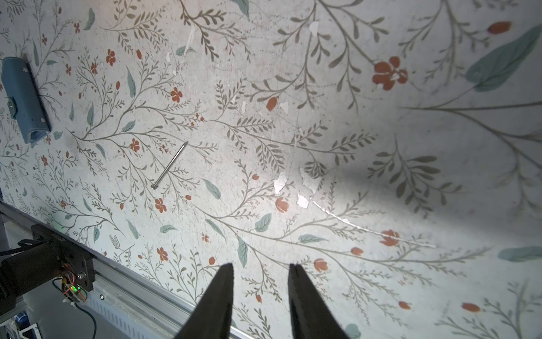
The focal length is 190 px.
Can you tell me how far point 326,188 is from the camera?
0.149 meters

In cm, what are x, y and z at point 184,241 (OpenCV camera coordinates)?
(-9.3, 8.3, 22.5)

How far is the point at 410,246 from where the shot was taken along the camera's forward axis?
13.4 centimetres

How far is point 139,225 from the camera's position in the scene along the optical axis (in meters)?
0.255

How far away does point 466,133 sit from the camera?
11.2 centimetres

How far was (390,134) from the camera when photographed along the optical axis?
12.7 centimetres

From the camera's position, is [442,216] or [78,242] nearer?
[442,216]

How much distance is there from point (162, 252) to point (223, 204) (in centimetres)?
12.4

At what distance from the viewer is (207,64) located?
17.2cm

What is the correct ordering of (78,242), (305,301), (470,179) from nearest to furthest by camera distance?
1. (305,301)
2. (470,179)
3. (78,242)

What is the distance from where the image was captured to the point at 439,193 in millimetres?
122

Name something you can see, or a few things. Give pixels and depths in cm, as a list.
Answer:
- tabletop [337,97]: 13.5 cm

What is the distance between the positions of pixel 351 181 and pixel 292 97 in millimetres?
74

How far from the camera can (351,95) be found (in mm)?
132

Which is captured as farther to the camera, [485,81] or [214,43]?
[214,43]

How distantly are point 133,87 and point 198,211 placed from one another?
0.150 m

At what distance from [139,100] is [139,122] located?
2.2 centimetres

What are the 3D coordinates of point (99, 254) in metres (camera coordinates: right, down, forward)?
(-0.271, 0.138, 0.315)
